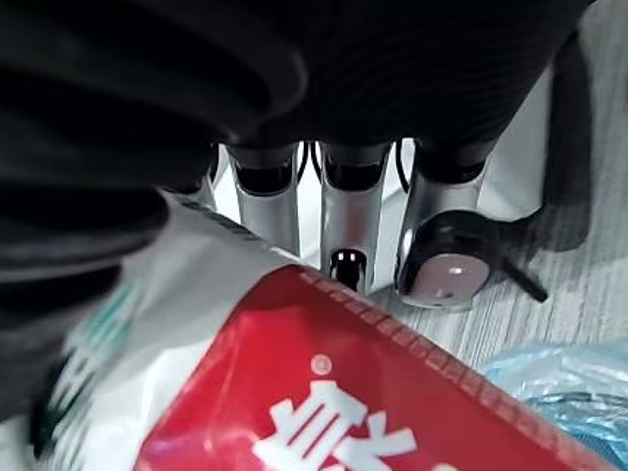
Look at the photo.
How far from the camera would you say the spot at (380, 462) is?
The spot at (380, 462) sits 2.2 in from the camera.
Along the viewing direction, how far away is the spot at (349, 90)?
Looking through the camera, the spot at (349, 90) is about 2.6 in away.
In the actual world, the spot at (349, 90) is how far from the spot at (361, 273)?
The spot at (361, 273) lies at a distance from the spot at (349, 90) of about 3.3 in.
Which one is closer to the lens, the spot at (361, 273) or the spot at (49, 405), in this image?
Comparing how far the spot at (361, 273) and the spot at (49, 405) are from the camera, the nearer is the spot at (49, 405).
